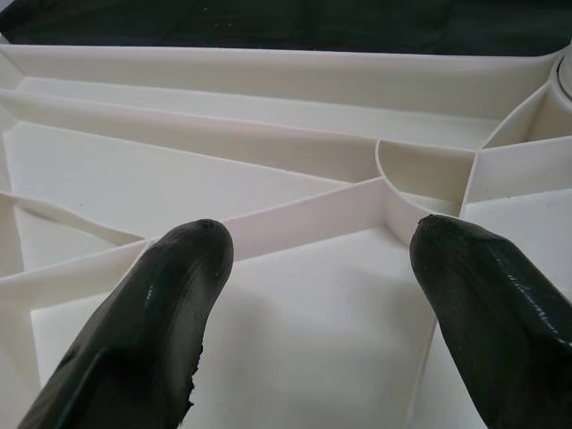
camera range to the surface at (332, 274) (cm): 15
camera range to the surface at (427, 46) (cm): 26
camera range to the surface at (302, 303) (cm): 14
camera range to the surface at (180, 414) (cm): 7
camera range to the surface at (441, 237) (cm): 8
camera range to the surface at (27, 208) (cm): 21
